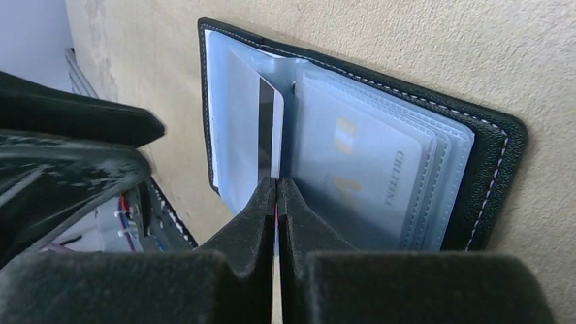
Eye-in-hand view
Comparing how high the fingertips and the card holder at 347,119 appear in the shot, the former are lower.
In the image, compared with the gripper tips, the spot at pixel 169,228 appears lower.
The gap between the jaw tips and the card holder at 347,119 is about 0.044 m.
